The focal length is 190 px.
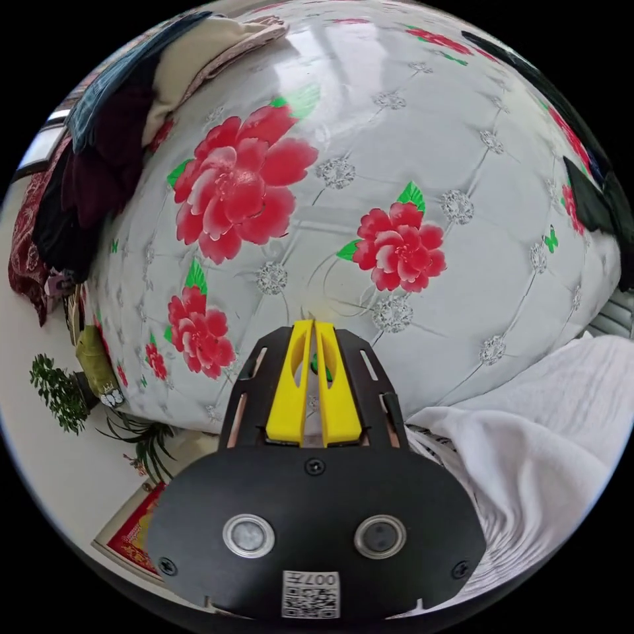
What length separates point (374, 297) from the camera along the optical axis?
156 mm

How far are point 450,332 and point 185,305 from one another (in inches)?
12.06

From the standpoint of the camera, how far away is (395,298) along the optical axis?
0.499ft

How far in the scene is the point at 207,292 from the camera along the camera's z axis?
195 mm

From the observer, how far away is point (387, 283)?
0.15 meters

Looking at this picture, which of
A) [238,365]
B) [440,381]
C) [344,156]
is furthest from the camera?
[238,365]

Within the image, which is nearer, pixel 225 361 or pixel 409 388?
pixel 409 388

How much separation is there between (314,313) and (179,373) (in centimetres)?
26.0

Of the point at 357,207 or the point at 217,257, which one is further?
the point at 217,257

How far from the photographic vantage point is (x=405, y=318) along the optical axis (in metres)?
0.15

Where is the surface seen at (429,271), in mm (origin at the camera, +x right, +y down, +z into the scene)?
(95, -43, 140)

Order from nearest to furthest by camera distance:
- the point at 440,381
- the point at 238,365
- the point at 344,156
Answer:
the point at 344,156 < the point at 440,381 < the point at 238,365

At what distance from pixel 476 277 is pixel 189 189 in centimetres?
33.9

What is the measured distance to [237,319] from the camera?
19.3 centimetres

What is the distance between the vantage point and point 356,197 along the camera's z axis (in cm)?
13.7

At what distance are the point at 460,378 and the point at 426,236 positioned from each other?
141mm

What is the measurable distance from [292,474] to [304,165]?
0.699 feet

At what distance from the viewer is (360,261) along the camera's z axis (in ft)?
0.50

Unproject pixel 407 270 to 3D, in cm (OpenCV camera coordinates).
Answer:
(7.5, -4.4, 14.4)

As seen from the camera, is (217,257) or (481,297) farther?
(217,257)

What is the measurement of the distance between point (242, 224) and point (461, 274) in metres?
0.21

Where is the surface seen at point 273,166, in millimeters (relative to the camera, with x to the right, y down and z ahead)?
(-46, -154, 142)

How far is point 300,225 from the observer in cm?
15.4
